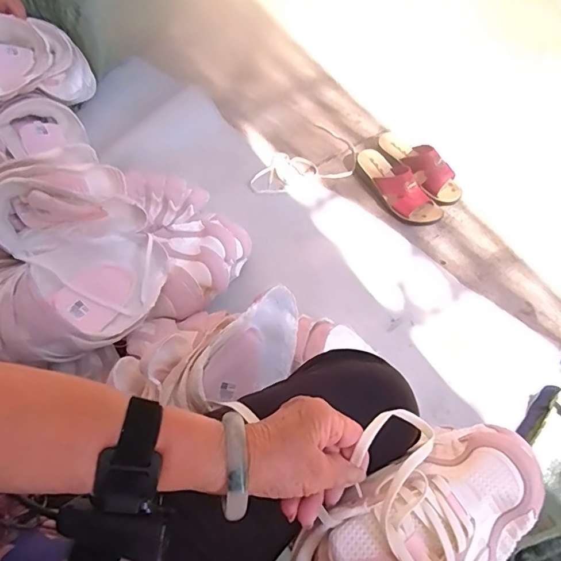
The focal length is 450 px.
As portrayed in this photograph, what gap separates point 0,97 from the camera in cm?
87.0

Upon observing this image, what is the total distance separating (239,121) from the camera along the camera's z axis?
1080 mm

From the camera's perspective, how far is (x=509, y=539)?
362 mm

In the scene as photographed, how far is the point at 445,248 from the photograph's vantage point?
0.944 metres

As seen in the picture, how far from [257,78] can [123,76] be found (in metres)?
0.329

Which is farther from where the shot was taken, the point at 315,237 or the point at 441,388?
the point at 315,237

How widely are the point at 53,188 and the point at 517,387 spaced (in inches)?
33.20

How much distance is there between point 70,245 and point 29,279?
73mm

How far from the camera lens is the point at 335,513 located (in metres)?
0.337

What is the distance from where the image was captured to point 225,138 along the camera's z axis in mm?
1051

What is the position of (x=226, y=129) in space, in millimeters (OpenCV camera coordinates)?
(-127, -355, 1060)

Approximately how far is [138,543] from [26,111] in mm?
924

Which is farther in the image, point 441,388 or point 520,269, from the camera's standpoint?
point 520,269

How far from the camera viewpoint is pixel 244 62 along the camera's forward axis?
118.8cm

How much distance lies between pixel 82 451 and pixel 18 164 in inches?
21.77

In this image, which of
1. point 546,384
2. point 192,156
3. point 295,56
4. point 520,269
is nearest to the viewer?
point 546,384

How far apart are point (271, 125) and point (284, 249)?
34.2 centimetres

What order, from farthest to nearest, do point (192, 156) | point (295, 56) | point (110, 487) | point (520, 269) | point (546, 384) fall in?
point (295, 56) > point (192, 156) > point (520, 269) > point (546, 384) > point (110, 487)

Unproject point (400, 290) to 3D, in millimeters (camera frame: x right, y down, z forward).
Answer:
(234, 20, 881)

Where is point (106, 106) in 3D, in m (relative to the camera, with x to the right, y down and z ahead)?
(-0.406, -0.407, 1.056)

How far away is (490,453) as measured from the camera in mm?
358

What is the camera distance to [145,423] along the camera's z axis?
0.913 ft

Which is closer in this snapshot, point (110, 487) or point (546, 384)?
point (110, 487)
